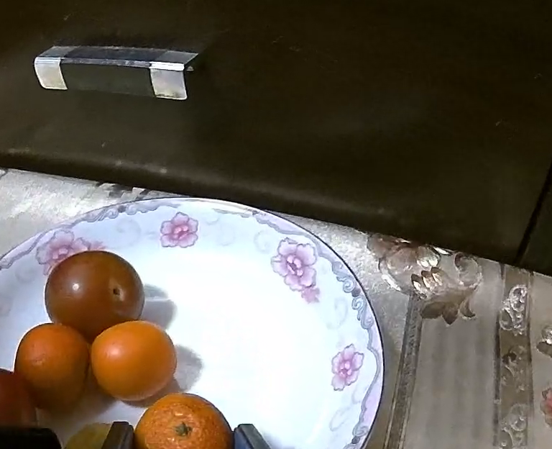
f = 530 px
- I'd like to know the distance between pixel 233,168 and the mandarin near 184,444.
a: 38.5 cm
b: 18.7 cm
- b: 18.7 cm
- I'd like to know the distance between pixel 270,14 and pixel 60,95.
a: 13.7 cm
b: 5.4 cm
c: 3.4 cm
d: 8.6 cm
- a: 13.7 cm
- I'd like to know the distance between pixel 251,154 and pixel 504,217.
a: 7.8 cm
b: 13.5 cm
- b: 13.5 cm
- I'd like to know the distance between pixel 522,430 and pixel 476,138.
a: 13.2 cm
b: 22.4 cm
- a: 13.2 cm
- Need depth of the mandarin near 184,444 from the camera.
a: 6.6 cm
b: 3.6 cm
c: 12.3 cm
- c: 12.3 cm
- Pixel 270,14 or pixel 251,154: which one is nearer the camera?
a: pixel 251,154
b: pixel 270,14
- b: pixel 270,14
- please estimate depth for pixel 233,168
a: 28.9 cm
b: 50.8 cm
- a: 28.9 cm
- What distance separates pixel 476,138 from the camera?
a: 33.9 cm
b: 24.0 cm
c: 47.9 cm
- b: 24.0 cm
